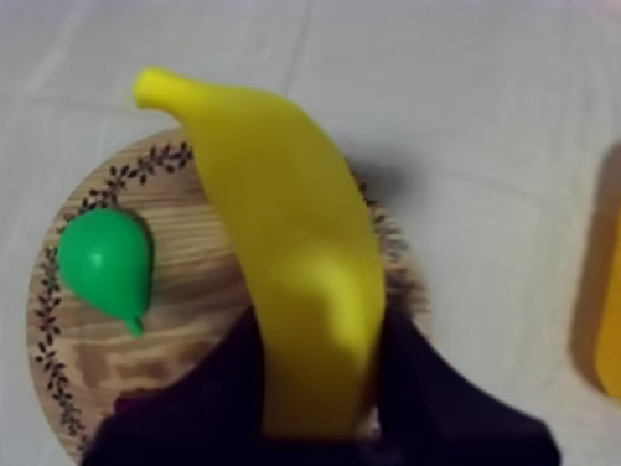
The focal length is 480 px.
Q1. Estimate how far from the lens the spot at (134,322) is.
A1. 12.9 in

Q2. Looking at this photo, what's the depth of the wooden board @ (190,296)?
A2. 13.3 in

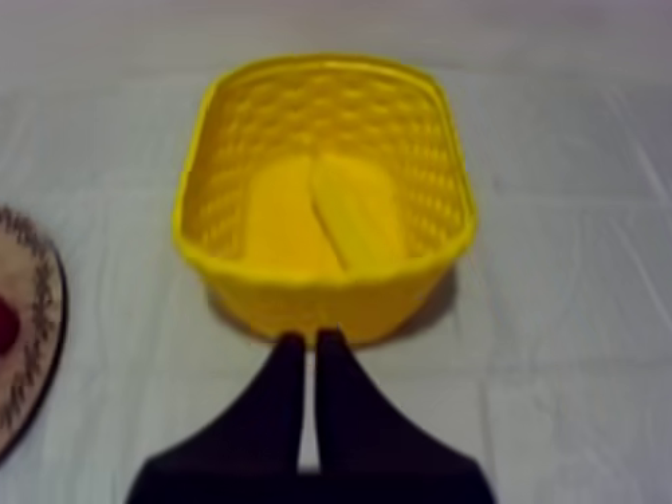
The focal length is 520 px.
Q3. Estimate how far from the lens the spot at (42,374) is.
A3. 13.0 in

Q4. Looking at this photo, what's the depth of the yellow basket @ (321,294)?
A4. 11.0 in

